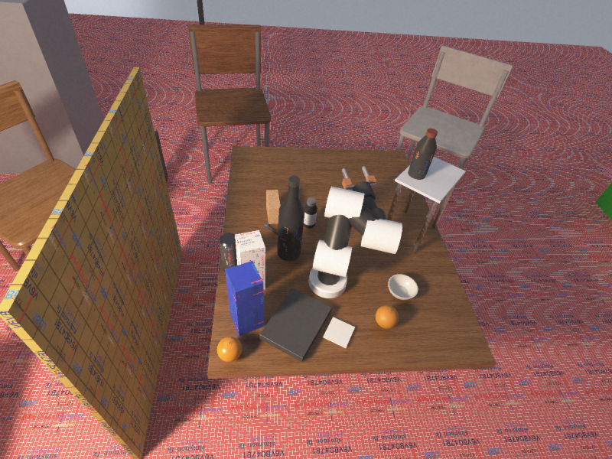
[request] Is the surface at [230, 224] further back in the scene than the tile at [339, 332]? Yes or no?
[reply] Yes
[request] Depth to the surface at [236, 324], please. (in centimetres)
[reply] 99.5 cm
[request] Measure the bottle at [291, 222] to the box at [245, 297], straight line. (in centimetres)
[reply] 27.7 cm
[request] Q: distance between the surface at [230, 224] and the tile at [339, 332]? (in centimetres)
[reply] 52.8 cm
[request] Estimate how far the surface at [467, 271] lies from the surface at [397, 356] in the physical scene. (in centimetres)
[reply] 135.6 cm
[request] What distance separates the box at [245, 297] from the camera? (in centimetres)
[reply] 90.1 cm
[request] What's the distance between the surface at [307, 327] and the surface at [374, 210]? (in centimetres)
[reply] 37.0 cm
